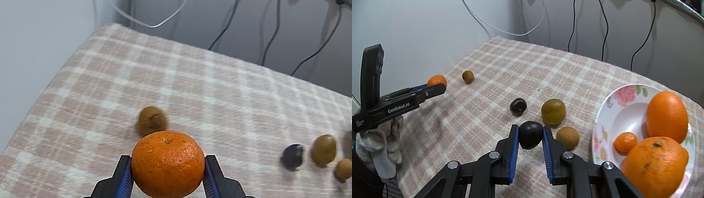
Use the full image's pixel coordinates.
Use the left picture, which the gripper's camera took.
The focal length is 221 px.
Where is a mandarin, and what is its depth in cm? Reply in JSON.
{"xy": [168, 165], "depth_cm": 10.1}
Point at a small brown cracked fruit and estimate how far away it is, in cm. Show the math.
Location: (152, 119)
Opposite edges: (136, 125), (166, 115)
Size in the image = √((166 - 136)² + (125 - 115)²) = 32 px
True size ≈ 2.7 cm
Distance = focal length · true size / size in the image = 221 · 2.7 / 32 = 18.6 cm
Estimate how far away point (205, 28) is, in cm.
49.0
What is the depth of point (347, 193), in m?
0.178
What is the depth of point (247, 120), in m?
0.233
